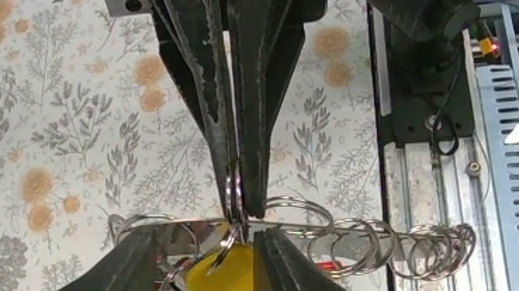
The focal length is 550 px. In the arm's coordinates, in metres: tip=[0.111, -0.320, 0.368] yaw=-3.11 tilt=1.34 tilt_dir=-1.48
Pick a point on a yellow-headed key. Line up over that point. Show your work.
Yellow-headed key: pixel (225, 283)
Where the gripper would land: (208, 249)
Error right in the picture ≈ 0.003 m
Error up in the picture ≈ -0.008 m
Picture right, in the arm's axes = (cos(yaw), sin(yaw)) = (cos(-3.11), sin(-3.11)) = (-1.000, -0.032)
Picture up, in the arm's axes = (-sin(yaw), cos(yaw)) = (0.032, -1.000)
Move = error right × picture right + error up × picture up = 0.003 × (-1.000, -0.032) + (-0.008) × (0.032, -1.000) = (-0.003, 0.008) m
Target = tip + move = (0.111, -0.320) + (-0.003, 0.008) = (0.108, -0.312) m
Distance to move = √((-0.003)² + 0.008²) = 0.009 m
Lined up already (within 0.02 m)? 0.009 < 0.02, so yes
